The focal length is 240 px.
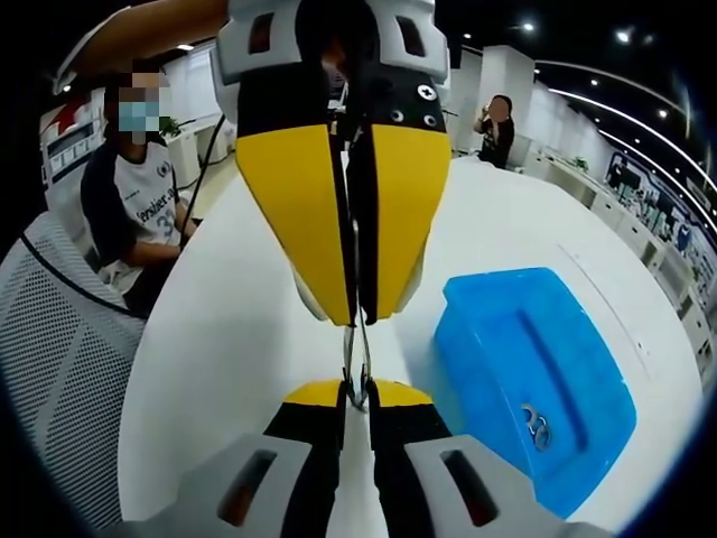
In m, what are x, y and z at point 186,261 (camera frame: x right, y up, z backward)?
(-0.197, 0.014, -0.215)

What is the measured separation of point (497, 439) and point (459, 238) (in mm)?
242

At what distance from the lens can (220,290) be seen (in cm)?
19.0

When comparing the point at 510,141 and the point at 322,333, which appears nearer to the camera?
the point at 322,333

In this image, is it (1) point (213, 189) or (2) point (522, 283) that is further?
(1) point (213, 189)

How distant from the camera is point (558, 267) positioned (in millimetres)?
255

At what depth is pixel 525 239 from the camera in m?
0.301

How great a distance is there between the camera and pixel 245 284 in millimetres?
199

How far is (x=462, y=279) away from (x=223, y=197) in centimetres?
38.0

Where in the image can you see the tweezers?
(365, 349)

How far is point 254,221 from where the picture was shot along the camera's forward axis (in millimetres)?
282

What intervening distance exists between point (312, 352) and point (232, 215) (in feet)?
0.800

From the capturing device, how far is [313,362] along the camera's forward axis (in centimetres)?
14.9

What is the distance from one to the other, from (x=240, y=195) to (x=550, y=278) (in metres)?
0.432

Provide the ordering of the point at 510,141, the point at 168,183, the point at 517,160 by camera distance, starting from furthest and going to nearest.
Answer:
the point at 517,160, the point at 510,141, the point at 168,183

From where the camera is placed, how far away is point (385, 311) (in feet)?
0.186

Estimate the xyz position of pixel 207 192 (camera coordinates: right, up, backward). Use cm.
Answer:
(-169.9, 91.1, -212.3)

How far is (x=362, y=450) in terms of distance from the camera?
0.353 ft
